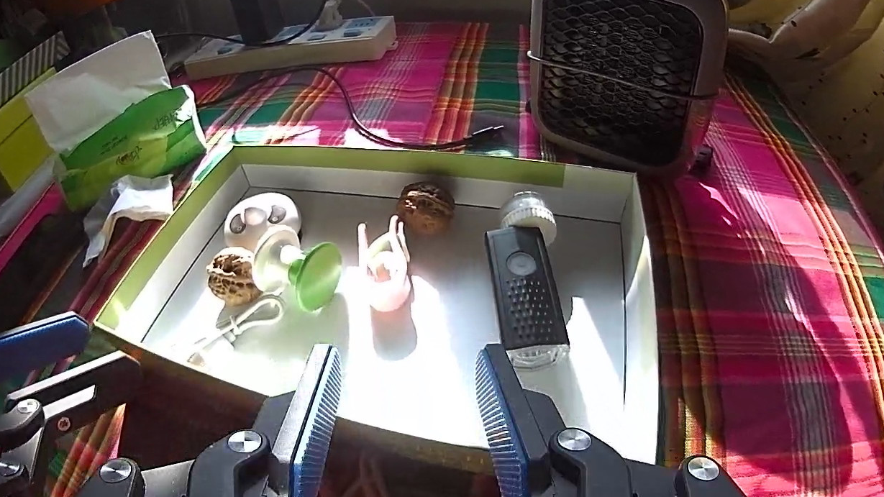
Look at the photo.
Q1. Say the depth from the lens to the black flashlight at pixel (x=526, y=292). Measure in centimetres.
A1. Maybe 17.3 cm.

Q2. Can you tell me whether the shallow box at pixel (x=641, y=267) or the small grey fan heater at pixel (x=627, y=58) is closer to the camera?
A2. That would be the shallow box.

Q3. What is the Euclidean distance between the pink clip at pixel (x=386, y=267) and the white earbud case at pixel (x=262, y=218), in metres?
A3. Just about 0.078 m.

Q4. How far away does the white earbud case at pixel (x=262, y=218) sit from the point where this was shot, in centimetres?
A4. Roughly 23.0 cm.

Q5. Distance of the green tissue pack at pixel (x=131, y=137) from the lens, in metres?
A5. It's about 0.303 m away.

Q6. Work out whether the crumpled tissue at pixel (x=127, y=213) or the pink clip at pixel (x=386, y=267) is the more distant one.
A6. The crumpled tissue is more distant.

